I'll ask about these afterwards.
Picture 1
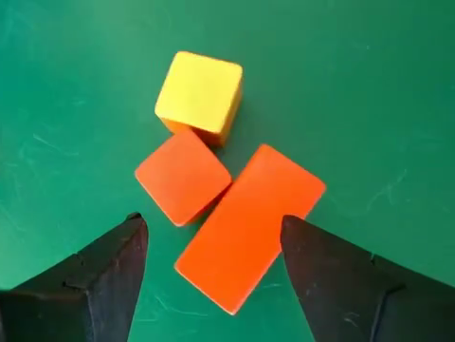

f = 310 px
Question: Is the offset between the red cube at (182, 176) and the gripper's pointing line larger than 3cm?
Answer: no

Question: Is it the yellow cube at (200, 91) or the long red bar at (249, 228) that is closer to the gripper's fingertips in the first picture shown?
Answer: the long red bar

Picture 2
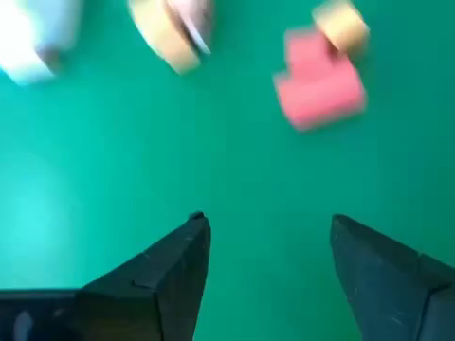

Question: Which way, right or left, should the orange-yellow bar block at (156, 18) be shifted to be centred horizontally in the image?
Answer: right

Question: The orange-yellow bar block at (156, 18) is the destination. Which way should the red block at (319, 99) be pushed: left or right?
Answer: left

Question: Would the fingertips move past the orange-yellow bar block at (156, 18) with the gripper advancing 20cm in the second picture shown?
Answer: no

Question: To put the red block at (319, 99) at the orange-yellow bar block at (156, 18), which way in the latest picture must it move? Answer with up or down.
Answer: up

